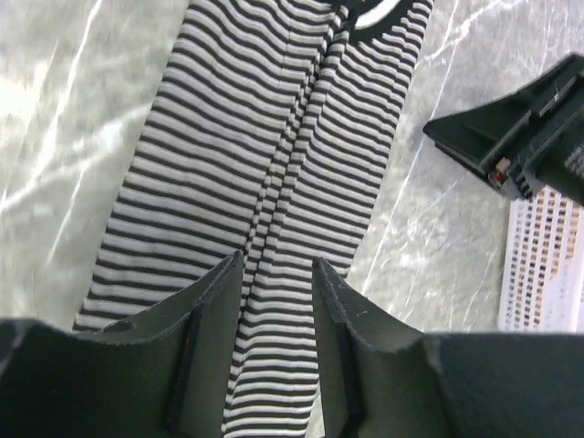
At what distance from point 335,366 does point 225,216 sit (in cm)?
19.1

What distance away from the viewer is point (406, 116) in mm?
351

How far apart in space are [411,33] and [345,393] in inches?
13.52

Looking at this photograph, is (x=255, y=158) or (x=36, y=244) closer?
(x=36, y=244)

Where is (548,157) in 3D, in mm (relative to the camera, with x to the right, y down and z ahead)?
(190, -47, 259)

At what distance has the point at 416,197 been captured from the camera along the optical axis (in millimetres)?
379

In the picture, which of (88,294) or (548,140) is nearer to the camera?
(88,294)

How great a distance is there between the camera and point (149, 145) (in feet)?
0.714

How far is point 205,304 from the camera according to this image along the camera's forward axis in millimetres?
91

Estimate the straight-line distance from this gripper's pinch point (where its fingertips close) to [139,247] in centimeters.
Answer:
11.5

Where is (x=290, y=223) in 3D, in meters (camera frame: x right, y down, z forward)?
(0.000, 0.001, 0.288)

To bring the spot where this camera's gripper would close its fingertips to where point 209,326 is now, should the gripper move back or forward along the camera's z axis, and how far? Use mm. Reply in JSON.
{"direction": "back", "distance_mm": 55}

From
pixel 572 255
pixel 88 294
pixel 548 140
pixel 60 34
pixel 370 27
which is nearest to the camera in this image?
pixel 60 34

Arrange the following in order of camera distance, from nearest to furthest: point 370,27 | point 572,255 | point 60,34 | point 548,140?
1. point 60,34
2. point 548,140
3. point 370,27
4. point 572,255

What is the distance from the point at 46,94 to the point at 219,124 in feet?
0.322

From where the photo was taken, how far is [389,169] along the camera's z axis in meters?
0.348

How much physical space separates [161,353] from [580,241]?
0.498 m

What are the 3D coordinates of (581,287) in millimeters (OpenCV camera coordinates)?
(341, 78, 414)

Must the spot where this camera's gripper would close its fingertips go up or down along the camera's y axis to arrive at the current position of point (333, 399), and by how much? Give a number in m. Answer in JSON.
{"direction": "down", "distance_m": 0.022}

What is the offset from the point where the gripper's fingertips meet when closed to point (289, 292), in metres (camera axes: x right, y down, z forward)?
(0.005, 0.042, 0.149)

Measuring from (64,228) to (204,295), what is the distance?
146 mm

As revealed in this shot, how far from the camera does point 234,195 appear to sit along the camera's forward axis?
0.256m

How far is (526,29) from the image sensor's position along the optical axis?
462 mm

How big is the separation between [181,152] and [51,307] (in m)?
0.118

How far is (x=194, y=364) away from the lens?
81 mm

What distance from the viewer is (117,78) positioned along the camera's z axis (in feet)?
0.667
